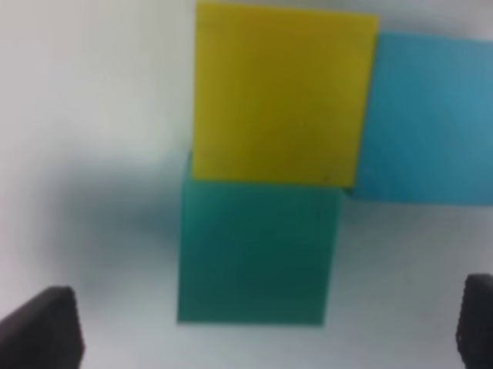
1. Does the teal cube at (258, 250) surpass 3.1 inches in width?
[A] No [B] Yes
A
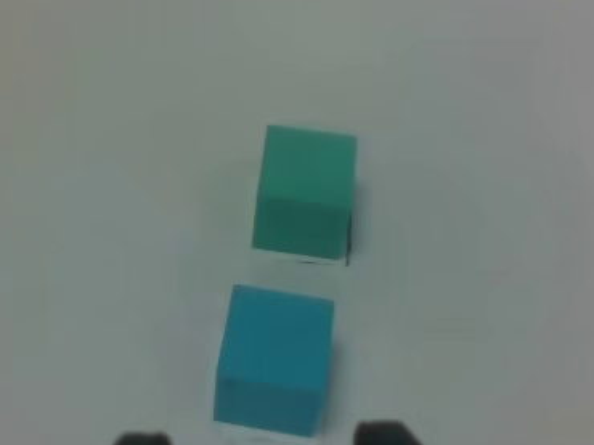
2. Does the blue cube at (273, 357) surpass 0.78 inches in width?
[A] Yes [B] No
A
